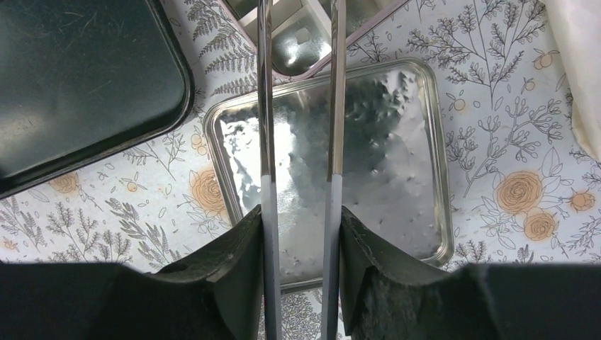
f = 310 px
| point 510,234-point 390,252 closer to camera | point 390,252 |
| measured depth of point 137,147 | 26.5 centimetres |
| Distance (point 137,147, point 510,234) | 34.2 centimetres |
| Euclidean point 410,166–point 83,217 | 30.3 centimetres |
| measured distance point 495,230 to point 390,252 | 24.3 centimetres |
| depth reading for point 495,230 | 27.6 centimetres |
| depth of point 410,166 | 25.9 centimetres |
